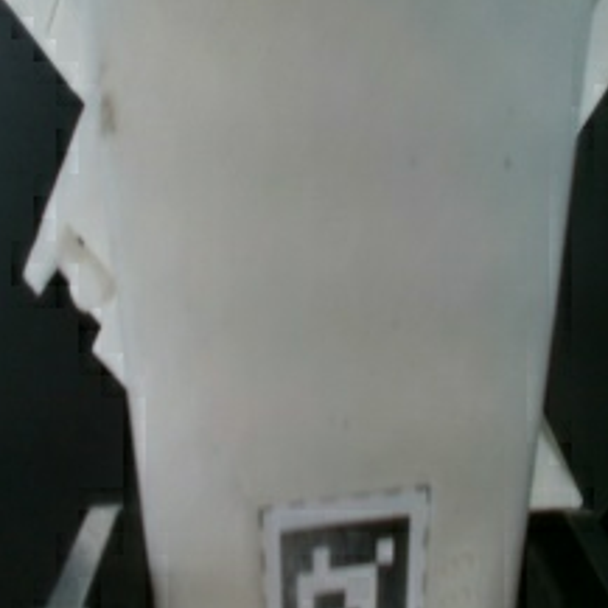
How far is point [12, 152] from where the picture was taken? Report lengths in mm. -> About 218 millimetres.
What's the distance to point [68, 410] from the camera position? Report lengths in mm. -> About 254 millimetres.
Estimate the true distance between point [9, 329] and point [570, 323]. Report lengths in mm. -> About 307 millimetres.
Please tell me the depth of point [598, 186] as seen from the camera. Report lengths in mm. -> About 227 millimetres.
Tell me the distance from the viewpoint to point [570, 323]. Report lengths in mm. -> About 247 millimetres.
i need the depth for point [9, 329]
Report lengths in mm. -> About 241 millimetres.
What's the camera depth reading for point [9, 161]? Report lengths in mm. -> About 219 millimetres.
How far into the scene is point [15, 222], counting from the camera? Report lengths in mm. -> About 227 millimetres.
